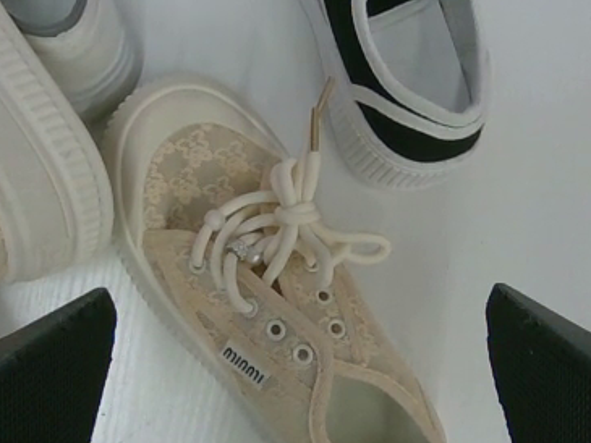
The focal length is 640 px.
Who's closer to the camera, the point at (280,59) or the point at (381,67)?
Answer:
the point at (381,67)
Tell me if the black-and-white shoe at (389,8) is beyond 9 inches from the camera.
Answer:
yes
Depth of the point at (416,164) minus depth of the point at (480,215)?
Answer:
about -2 inches
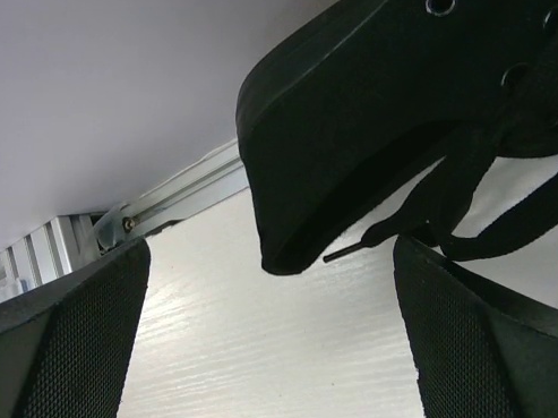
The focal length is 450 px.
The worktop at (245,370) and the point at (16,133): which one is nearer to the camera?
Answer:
the point at (16,133)
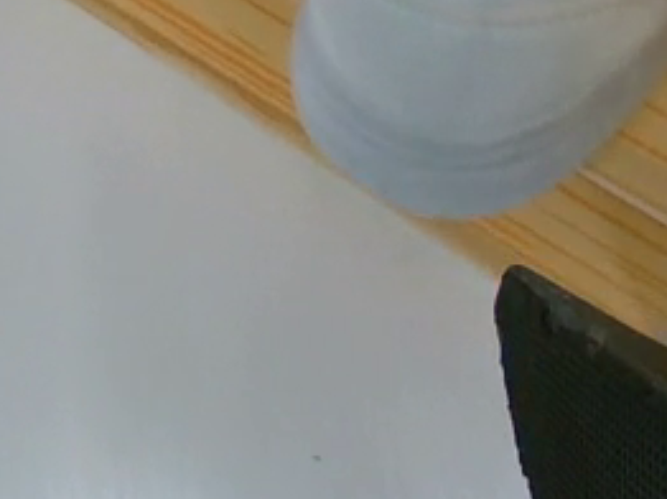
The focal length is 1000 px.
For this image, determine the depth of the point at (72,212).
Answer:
about 16 inches
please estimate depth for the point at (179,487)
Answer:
about 15 inches
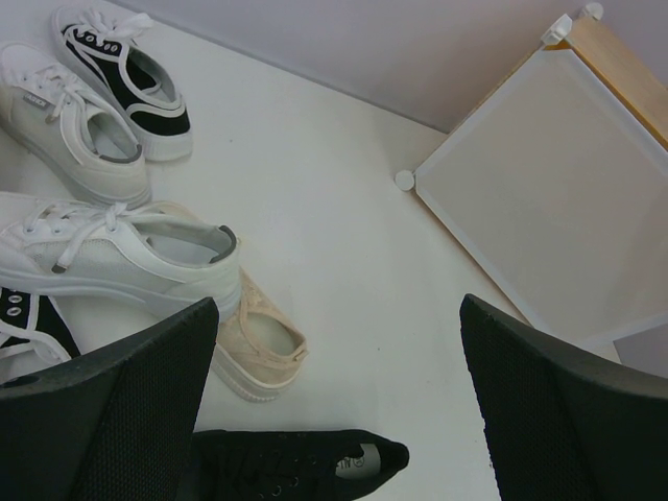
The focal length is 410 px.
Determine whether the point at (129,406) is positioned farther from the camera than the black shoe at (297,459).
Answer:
no
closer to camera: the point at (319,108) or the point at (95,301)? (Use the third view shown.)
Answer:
the point at (319,108)
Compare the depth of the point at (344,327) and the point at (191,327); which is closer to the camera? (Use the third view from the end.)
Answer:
the point at (344,327)
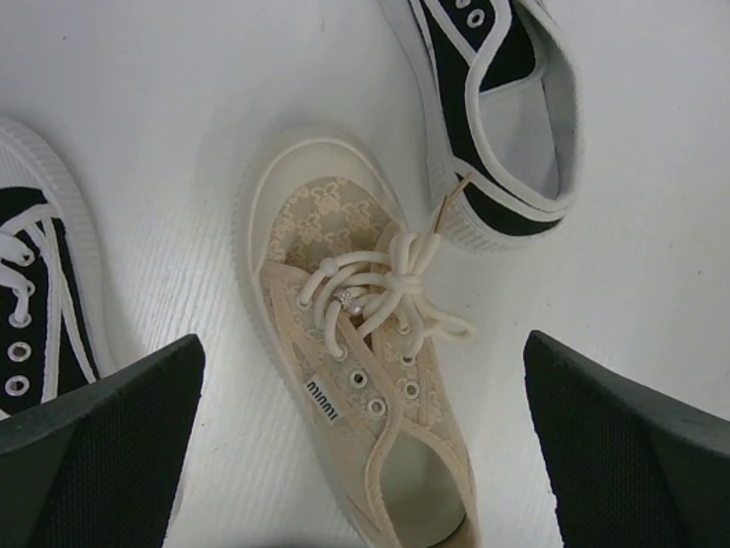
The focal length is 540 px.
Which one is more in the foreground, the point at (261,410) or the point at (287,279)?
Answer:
the point at (287,279)
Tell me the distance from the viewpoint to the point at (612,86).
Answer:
about 14 inches
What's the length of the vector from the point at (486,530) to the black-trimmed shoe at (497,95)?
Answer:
about 11 inches
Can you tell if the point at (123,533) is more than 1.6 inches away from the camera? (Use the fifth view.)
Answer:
yes
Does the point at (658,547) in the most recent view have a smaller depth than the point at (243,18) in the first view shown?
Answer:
yes
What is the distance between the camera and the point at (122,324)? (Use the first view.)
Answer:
about 13 inches
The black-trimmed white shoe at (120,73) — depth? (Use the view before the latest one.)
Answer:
about 18 inches
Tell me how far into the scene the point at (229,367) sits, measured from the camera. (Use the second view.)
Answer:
about 10 inches
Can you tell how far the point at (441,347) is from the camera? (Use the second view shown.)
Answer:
about 4 inches
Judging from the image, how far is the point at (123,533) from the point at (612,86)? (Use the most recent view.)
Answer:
about 15 inches
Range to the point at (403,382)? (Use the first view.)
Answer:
about 11 inches
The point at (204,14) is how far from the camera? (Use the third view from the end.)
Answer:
about 16 inches
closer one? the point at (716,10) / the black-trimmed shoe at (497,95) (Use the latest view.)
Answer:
the black-trimmed shoe at (497,95)
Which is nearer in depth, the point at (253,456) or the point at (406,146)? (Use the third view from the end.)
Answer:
the point at (406,146)
